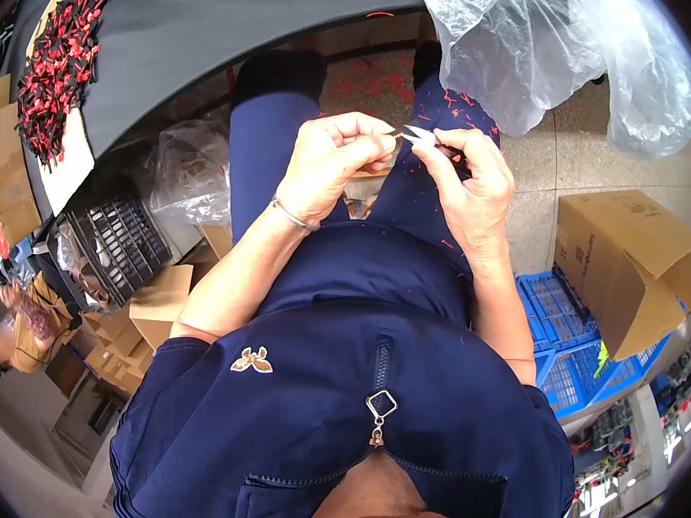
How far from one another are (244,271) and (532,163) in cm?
109.4

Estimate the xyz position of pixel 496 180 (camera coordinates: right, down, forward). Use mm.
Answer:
(122, -62, 182)

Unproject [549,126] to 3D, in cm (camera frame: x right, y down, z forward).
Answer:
(79.8, -50.1, 70.4)

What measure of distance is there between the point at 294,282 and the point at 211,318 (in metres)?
0.103

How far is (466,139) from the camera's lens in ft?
0.611

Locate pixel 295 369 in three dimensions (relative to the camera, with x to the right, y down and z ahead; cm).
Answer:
(-3.3, 7.4, 16.4)

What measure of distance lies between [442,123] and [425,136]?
111 mm

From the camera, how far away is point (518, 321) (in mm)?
268

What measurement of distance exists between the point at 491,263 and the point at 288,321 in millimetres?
196

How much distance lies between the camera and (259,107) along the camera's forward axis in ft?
0.945

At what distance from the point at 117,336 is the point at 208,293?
1.774 m

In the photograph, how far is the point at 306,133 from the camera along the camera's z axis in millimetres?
211

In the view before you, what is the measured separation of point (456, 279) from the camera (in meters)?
0.329

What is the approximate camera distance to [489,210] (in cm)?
19.9

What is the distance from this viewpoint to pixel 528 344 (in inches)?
11.12

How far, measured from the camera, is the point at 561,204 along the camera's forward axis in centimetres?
84.3

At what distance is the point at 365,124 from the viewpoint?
0.213 meters
